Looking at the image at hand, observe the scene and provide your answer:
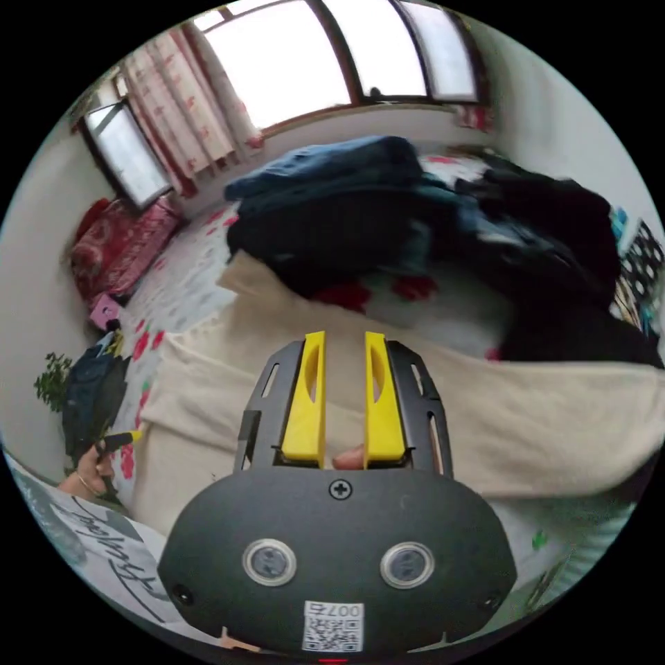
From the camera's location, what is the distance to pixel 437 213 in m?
0.220

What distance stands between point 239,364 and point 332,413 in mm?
199

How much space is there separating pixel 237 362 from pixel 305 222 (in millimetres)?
268

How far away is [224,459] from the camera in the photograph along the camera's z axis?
0.248 metres

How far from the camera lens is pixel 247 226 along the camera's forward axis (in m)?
0.284

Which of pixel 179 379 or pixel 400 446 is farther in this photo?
pixel 179 379

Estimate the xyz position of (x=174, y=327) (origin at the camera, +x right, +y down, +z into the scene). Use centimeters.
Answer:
(-47.6, -3.8, 47.2)

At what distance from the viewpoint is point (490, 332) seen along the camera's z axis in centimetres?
25.3

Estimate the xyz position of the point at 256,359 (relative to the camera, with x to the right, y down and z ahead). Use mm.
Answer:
(-137, 32, 330)

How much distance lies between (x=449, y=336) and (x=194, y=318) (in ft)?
1.946

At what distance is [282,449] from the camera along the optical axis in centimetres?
6.1

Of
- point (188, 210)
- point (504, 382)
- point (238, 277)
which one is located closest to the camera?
point (504, 382)

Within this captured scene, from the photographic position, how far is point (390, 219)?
0.736ft

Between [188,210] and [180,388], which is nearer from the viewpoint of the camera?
[180,388]

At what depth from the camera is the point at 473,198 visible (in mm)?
231

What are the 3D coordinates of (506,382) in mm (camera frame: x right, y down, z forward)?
(241, 58, 207)

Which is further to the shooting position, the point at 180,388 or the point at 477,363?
the point at 180,388

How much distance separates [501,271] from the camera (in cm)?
22.0

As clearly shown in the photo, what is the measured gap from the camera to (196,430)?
0.285 m

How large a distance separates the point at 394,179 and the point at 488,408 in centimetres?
32.5

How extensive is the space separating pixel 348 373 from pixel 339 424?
7.2 cm

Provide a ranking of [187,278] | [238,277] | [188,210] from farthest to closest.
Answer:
[188,210] > [187,278] > [238,277]

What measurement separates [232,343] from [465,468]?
1.446ft
